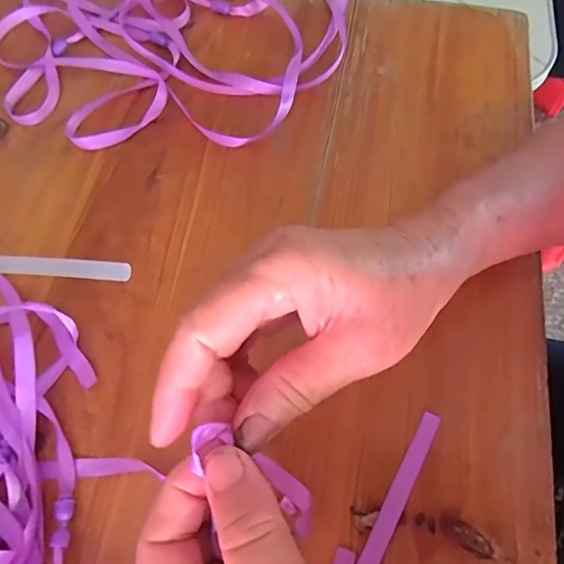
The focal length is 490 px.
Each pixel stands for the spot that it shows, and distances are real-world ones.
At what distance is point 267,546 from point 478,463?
0.15 m

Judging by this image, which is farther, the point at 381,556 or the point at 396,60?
the point at 396,60

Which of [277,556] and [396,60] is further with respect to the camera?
[396,60]

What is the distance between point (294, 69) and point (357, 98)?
0.170 ft

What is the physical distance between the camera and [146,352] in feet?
0.98

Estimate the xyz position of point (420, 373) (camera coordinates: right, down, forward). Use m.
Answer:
(0.079, 0.052, 0.276)

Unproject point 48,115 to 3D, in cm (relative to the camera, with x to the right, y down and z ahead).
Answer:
(-18.1, -12.9, 38.6)

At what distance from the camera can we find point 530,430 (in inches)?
10.31

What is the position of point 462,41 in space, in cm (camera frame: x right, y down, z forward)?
(14.4, -19.2, 38.2)

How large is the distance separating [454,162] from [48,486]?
1.044 ft

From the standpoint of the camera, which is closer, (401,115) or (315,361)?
(315,361)

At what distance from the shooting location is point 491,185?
0.23 metres

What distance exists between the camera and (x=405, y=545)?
0.24 meters

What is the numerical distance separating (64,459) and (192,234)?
0.15 metres

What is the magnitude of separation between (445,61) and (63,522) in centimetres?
39.5

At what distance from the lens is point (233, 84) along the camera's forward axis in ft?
1.21

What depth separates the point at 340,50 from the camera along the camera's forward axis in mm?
380

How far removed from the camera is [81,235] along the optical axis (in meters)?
0.33

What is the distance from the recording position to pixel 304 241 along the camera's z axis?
0.18m

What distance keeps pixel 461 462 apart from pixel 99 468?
0.636 feet

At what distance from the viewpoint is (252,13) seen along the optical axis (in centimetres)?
41.4

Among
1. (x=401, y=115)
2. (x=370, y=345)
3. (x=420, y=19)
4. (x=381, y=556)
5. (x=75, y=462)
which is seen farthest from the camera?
(x=420, y=19)

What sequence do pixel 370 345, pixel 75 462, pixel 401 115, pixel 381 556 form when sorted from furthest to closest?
1. pixel 401 115
2. pixel 75 462
3. pixel 381 556
4. pixel 370 345
